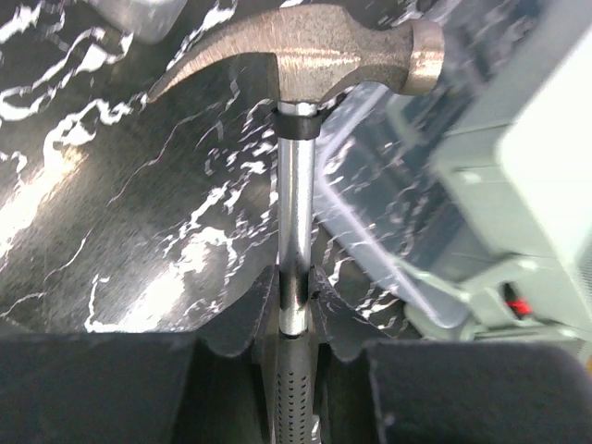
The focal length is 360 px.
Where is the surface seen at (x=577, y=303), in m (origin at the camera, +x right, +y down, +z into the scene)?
(0.163, 0.046, 0.208)

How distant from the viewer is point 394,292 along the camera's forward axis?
37.5 centimetres

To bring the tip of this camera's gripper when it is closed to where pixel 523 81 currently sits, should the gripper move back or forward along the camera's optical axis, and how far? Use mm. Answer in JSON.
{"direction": "forward", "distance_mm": 37}

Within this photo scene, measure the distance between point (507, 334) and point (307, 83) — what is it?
287 millimetres

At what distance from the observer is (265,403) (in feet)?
0.27

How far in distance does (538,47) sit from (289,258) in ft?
0.63

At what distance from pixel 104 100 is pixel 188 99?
0.07 metres

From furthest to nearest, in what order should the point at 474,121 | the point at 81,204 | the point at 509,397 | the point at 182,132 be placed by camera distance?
1. the point at 182,132
2. the point at 81,204
3. the point at 474,121
4. the point at 509,397

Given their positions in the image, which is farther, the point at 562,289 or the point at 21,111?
the point at 21,111

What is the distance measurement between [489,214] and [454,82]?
323mm

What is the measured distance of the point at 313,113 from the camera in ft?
0.36

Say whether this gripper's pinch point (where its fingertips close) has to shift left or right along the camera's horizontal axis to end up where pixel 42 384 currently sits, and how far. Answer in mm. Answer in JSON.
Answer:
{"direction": "left", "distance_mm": 20}

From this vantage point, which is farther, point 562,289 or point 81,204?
point 81,204

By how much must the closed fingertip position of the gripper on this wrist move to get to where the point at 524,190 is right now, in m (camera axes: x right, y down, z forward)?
(0.111, -0.036, 0.023)

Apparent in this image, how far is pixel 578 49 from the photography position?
17.6 centimetres

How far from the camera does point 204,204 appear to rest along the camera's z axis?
13.09 inches

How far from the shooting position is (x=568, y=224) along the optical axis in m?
0.23

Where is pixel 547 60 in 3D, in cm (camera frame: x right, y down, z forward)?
(13.0, -8.6, 18.6)

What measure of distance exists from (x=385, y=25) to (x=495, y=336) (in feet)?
1.11

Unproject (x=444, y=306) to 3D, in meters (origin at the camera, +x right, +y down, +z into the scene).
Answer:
(0.136, 0.075, 0.332)

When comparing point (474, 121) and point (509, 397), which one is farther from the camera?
point (474, 121)

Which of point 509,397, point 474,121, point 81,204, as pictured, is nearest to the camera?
point 509,397

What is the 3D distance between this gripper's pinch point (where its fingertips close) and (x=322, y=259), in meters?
0.25

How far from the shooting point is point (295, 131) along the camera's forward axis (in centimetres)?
11.3

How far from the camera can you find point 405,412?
0.03 meters

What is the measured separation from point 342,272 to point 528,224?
0.24 m

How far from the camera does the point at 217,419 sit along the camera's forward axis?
1.95 inches
